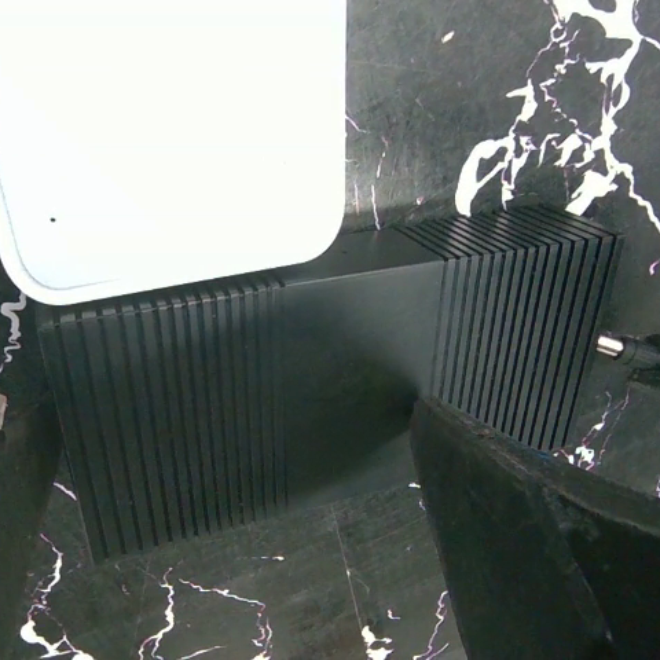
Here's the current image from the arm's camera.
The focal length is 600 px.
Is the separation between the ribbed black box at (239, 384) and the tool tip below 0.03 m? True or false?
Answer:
true
